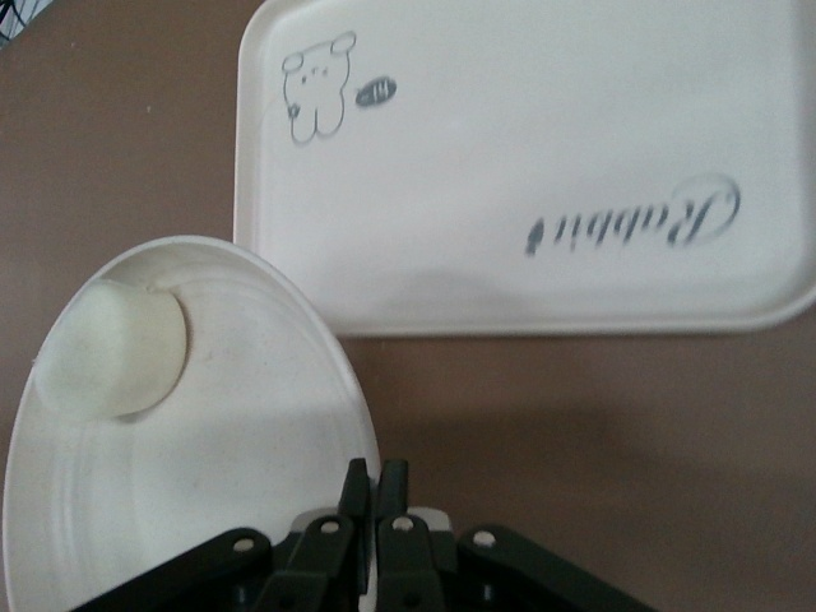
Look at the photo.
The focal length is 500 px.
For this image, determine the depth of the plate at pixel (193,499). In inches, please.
About 8.4 in
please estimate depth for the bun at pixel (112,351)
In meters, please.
About 0.207 m
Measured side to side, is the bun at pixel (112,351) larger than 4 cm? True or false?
True
